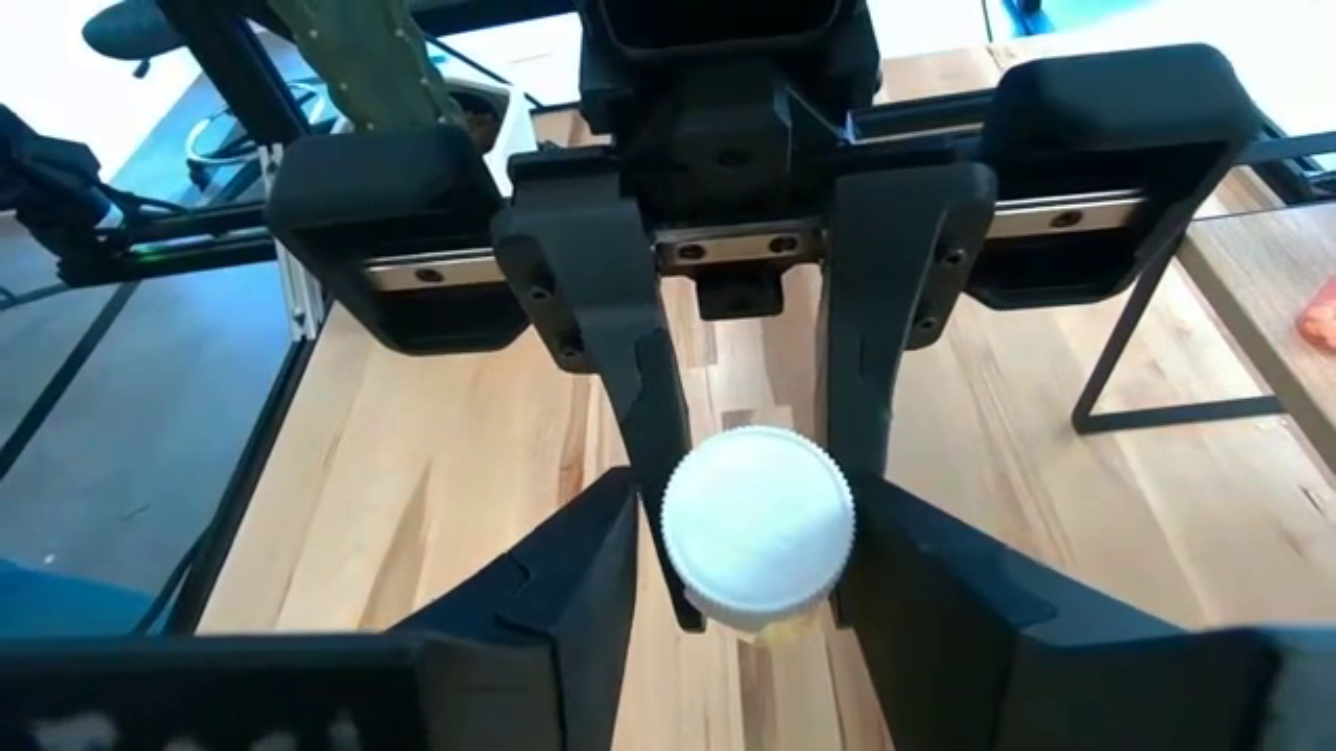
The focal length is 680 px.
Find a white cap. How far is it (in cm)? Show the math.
Pixel: (758, 499)
Endpoints: (717, 434), (801, 612)
Size in pixels = sqrt((801 - 717)^2 + (612 - 434)^2) = 197 px
Actual size ≈ 2.5 cm
Depth = focal length * actual size / size in pixels = 680 * 2.5 / 197 = 8.6 cm
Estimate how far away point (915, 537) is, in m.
0.077
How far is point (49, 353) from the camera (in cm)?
198.0
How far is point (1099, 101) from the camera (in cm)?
12.5
